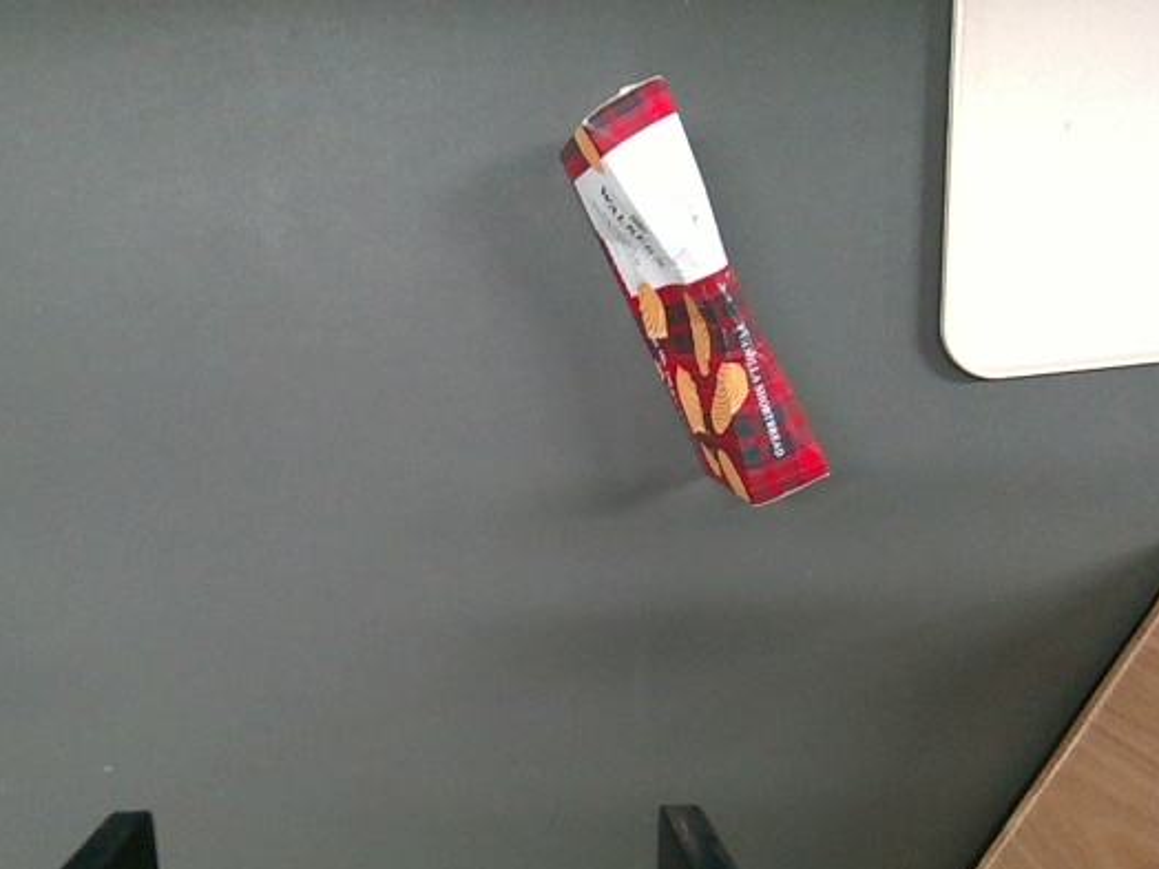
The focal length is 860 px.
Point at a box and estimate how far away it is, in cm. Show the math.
Position in the image: (700, 288)
Edges: (606, 102), (774, 499)
Size in pixels = sqrt((774 - 606)**2 + (499 - 102)**2) = 431 px
Actual size ~ 20.8 cm
Depth = focal length * actual size / size in pixels = 860 * 20.8 / 431 = 41.5 cm
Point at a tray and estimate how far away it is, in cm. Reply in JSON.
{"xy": [1056, 189], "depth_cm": 48.1}
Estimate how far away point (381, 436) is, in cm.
54.0
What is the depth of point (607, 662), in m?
0.58
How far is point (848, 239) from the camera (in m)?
0.50
